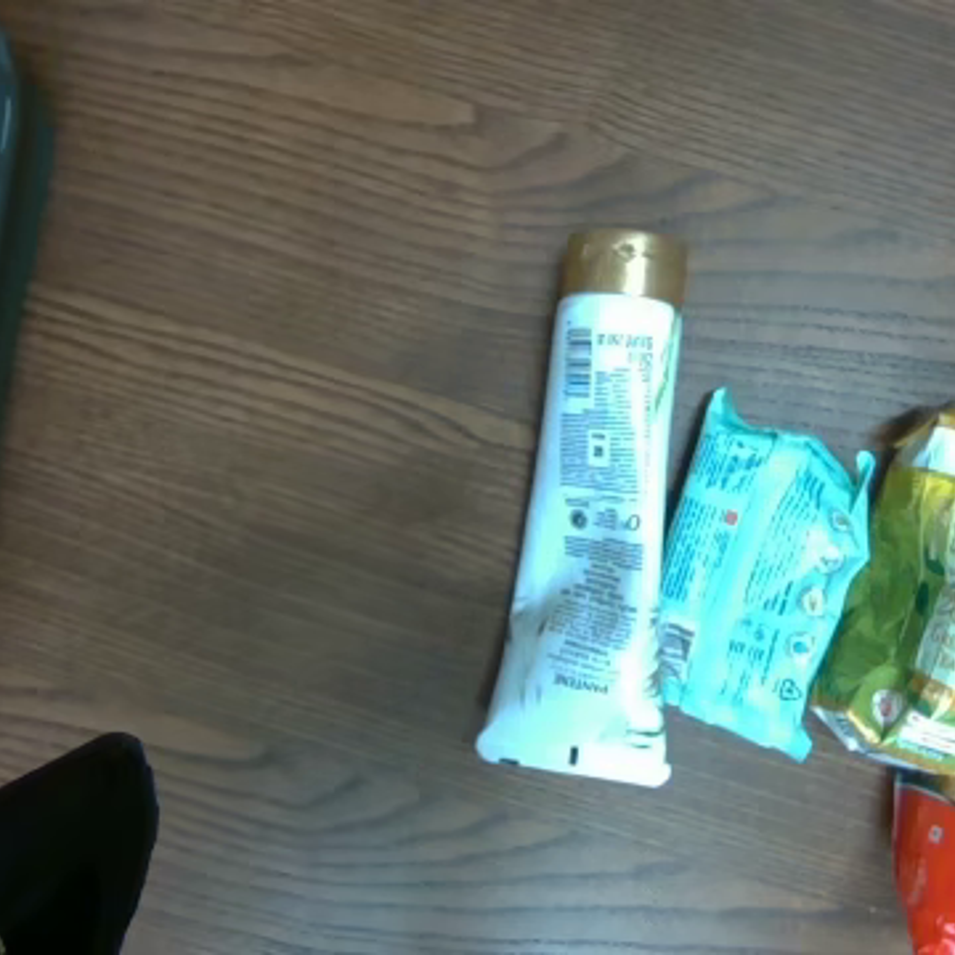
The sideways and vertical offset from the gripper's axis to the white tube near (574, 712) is 1 cm left and 15 cm down.
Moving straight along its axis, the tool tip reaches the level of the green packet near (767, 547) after 22 cm.
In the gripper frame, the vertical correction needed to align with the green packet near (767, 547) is 10 cm down.
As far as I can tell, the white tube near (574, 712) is 33 cm from the camera.
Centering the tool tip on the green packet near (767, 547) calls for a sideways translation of 7 cm right.
